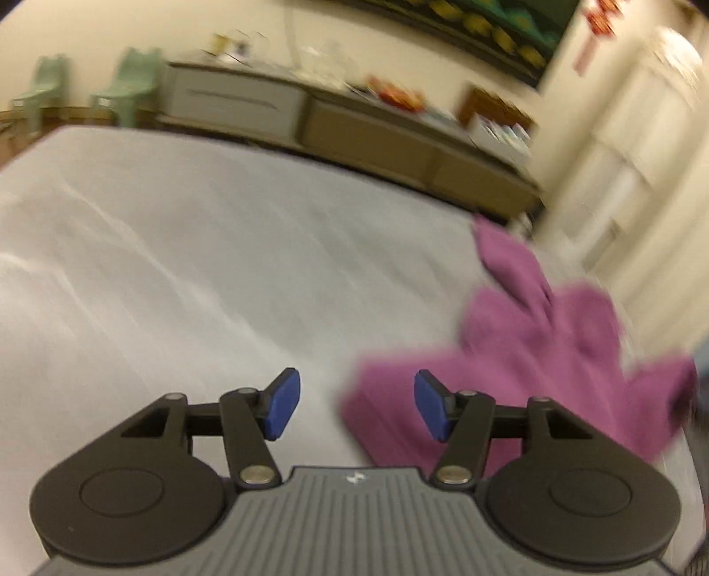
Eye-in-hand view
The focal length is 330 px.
Q: So is the surface at (x=160, y=108) further from the camera than 60 centimetres, would you say?
A: Yes.
Q: So is the surface at (x=165, y=302) further from the camera than 10 centimetres, would you say?
A: Yes.
Q: So is the surface at (x=138, y=95) further from the camera than 180 centimetres, would you say?
A: No.
Q: So is the surface at (x=562, y=221) further from the camera than 290 centimetres, would you say?
A: No.
Q: So is the surface at (x=268, y=87) further from the camera than 80 centimetres, would you say?
A: Yes.
Q: So is the surface at (x=526, y=184) further from the camera than 70 centimetres, would you say?
A: Yes.
